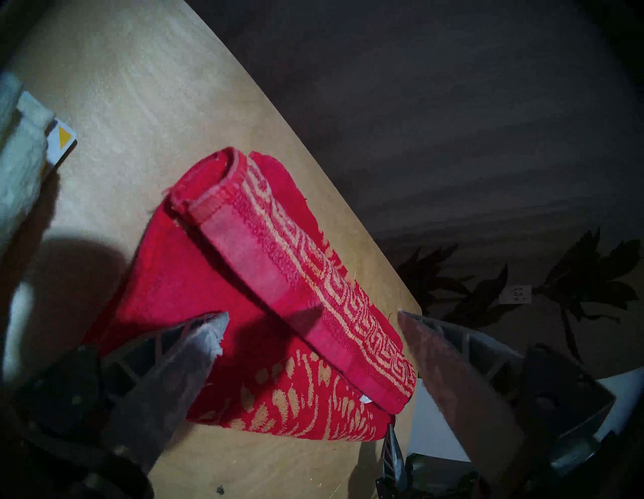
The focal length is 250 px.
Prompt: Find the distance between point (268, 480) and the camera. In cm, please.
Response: 15.9 centimetres

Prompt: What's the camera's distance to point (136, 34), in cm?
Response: 11.1 centimetres

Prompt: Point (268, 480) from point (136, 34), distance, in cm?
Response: 32.3 centimetres

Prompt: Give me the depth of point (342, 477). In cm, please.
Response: 23.8 centimetres

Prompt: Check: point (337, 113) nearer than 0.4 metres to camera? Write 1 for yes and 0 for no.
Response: 0

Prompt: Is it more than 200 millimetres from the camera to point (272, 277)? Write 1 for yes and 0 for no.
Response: 0

